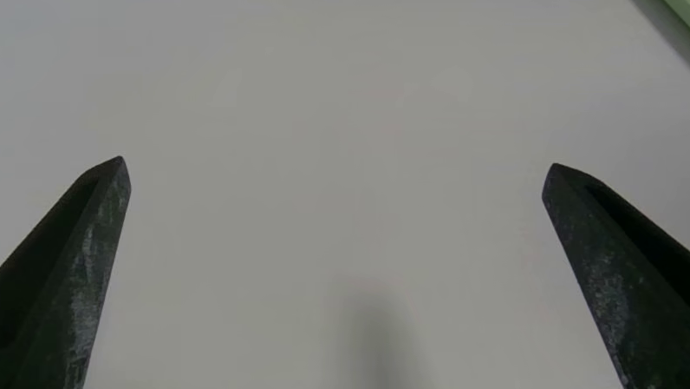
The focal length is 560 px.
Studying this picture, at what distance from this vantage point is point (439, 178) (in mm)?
234

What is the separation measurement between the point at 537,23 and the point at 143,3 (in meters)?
0.235

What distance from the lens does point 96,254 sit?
0.321 feet

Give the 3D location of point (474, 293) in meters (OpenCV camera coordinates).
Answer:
(0.044, 0.034, 0.197)

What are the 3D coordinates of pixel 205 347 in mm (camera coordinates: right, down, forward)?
(-48, 52, 186)

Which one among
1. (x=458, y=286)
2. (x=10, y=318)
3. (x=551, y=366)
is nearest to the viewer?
(x=10, y=318)

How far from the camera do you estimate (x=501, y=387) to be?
175mm

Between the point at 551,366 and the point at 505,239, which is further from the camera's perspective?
the point at 505,239

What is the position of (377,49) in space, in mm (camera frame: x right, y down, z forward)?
(16, -77, 298)

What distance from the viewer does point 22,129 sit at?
26.7cm

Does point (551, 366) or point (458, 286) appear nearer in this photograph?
point (551, 366)

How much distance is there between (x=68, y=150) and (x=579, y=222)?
0.229m

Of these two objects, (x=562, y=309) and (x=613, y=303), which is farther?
(x=562, y=309)

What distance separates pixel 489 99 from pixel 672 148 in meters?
0.076

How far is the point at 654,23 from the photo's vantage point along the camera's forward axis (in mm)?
300

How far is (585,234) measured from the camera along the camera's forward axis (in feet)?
0.363

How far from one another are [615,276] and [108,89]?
262mm

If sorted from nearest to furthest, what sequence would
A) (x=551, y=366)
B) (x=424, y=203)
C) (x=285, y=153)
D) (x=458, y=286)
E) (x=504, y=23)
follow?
(x=551, y=366) → (x=458, y=286) → (x=424, y=203) → (x=285, y=153) → (x=504, y=23)

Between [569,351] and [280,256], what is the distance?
10.2 centimetres

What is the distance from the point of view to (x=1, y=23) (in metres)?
0.339

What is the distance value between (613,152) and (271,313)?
0.507 ft

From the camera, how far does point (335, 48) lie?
11.82 inches

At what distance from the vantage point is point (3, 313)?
7.4 centimetres
